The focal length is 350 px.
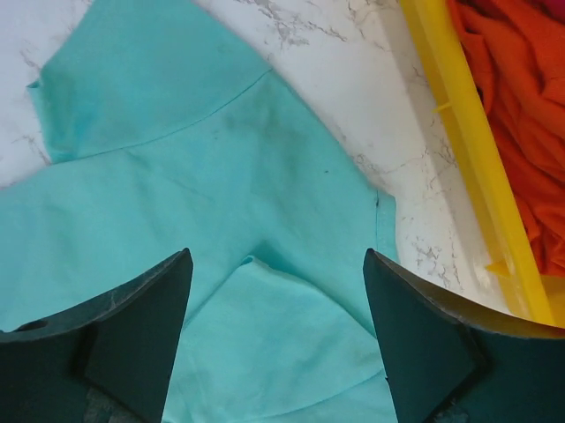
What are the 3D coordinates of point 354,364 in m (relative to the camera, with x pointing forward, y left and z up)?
(0.279, -0.060, -0.124)

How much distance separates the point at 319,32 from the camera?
0.848 feet

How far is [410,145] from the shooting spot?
264 mm

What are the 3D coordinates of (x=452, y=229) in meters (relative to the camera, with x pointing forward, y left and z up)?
(0.268, -0.134, -0.013)

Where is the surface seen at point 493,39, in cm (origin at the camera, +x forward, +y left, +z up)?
(18.8, -11.8, 9.6)

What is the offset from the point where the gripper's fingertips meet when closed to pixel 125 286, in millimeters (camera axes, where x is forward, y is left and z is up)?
(-46, 45, -2)

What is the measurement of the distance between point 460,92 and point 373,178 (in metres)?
0.09

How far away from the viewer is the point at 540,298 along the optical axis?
209 millimetres

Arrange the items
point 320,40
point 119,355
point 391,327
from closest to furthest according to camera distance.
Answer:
point 119,355, point 391,327, point 320,40

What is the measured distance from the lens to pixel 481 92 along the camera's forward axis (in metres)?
0.20

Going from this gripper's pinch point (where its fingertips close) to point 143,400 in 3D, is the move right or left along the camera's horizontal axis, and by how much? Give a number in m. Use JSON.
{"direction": "left", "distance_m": 0.037}

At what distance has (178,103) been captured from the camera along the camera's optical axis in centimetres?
26.6

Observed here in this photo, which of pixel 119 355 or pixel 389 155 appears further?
pixel 389 155

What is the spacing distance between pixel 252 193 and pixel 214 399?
0.17 meters

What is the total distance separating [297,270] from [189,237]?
0.09m

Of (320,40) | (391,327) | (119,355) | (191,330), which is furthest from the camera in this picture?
(191,330)

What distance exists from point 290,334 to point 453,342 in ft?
0.72

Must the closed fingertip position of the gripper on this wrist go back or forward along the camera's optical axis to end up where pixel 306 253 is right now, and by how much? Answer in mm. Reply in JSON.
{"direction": "forward", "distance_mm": 124}

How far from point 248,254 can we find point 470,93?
0.611 ft

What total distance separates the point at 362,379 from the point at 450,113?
0.22 metres

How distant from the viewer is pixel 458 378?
0.232 ft

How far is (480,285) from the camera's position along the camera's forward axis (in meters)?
0.27

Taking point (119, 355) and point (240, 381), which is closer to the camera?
point (119, 355)

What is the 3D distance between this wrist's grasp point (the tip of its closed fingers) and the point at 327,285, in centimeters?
13.7

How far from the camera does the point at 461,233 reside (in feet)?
0.88

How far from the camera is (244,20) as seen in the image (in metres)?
0.26

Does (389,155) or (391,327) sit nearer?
(391,327)
